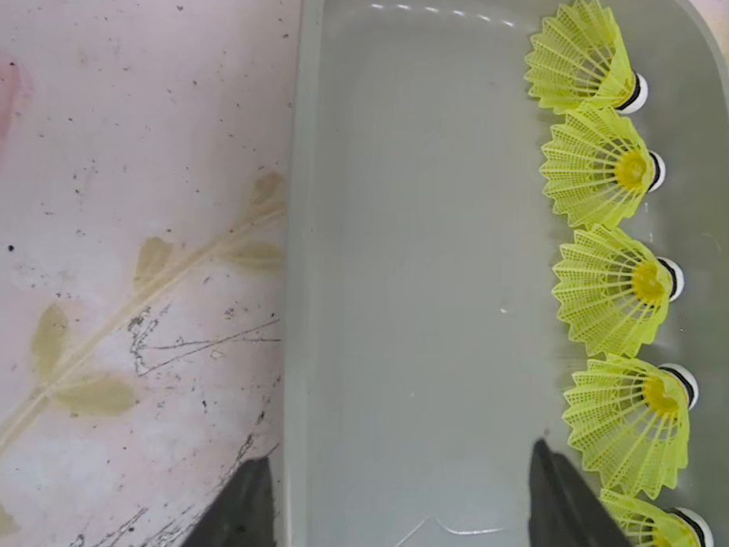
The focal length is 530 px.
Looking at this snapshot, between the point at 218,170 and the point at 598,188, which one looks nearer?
the point at 218,170

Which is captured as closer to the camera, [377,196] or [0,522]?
[0,522]

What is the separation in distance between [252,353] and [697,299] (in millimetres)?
253

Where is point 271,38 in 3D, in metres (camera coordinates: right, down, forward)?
(-0.047, -0.111, 0.259)

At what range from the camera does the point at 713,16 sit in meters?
0.381

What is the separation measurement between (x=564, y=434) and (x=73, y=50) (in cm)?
29.7

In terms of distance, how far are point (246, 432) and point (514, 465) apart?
0.135 meters

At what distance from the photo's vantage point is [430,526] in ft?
0.867

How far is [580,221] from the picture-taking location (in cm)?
29.5

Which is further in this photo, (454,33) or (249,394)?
(454,33)

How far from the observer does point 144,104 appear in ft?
0.781

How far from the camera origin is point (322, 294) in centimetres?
25.4

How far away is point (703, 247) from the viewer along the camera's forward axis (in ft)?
0.988

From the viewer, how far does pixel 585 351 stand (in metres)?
0.303

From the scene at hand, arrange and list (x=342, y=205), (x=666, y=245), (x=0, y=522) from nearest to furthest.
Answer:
(x=0, y=522)
(x=342, y=205)
(x=666, y=245)

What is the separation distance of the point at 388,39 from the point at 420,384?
0.557 feet

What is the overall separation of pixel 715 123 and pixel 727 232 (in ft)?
0.196

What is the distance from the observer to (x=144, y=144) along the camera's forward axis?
23.7 cm

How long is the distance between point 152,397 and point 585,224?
231 mm

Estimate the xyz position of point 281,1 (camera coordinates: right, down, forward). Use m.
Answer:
(-0.043, -0.132, 0.262)

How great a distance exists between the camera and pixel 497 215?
0.292 meters

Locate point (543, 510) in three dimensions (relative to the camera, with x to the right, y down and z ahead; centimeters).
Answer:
(3.0, 3.6, 9.3)

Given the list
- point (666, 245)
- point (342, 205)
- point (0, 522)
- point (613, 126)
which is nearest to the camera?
point (0, 522)
